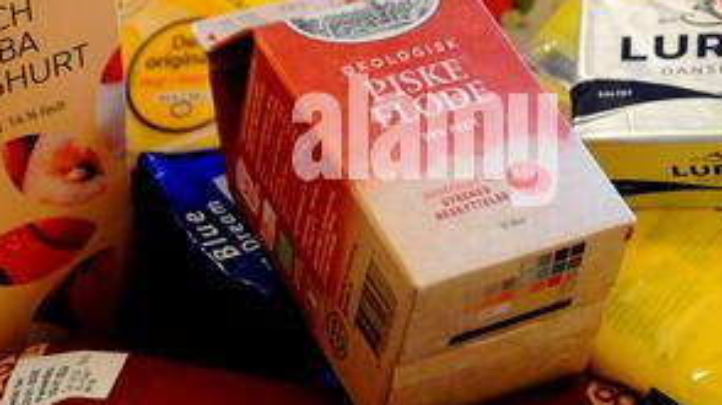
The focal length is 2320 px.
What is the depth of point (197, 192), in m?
0.75
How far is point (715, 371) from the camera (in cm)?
69.3
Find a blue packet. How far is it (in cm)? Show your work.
Location: (209, 278)
Endpoints: (138, 160), (273, 376)
Span in pixels = sqrt((273 - 138)^2 + (376 - 160)^2) = 255 px
Actual span ≈ 8.1 cm
Distance from the camera = focal length * actual span / span in pixels = 2320 * 8.1 / 255 = 73.7 cm
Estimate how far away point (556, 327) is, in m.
0.66
